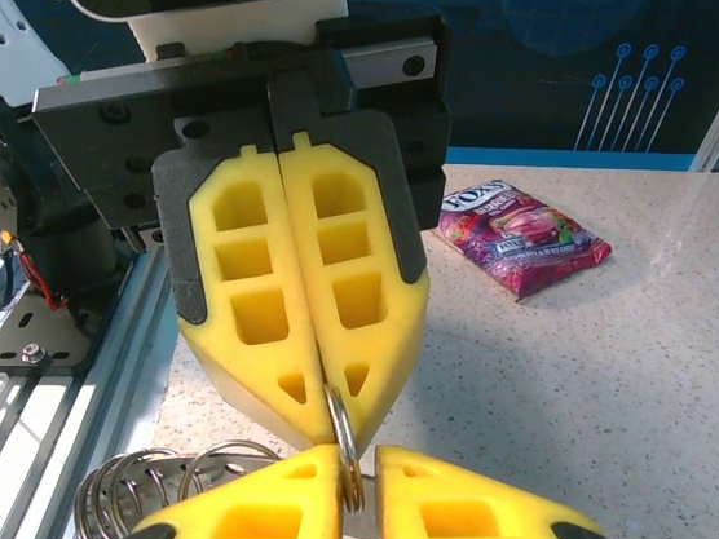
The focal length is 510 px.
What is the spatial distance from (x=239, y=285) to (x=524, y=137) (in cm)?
68.8

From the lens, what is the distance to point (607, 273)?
0.48 meters

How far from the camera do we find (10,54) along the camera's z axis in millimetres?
303

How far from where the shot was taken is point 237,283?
0.10m

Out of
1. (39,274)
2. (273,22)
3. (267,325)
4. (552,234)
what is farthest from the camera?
(552,234)

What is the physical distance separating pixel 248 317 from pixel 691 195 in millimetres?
680

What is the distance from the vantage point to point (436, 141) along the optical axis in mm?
150

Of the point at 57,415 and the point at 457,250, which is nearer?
the point at 57,415

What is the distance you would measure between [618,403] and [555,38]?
0.48m

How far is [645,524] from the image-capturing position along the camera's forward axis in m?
0.29

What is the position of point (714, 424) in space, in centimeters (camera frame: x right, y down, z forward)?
(24.5, 10.7, 34.7)

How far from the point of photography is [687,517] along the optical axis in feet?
0.96

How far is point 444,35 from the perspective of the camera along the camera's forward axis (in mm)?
136

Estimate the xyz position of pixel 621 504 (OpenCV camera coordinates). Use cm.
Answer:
(15.5, 13.9, 29.5)

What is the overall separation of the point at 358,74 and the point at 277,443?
0.795ft

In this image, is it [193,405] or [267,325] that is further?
[193,405]

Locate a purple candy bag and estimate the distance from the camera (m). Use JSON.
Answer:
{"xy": [520, 237], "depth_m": 0.461}

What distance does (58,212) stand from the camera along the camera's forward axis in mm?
325

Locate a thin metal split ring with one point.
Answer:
(344, 433)
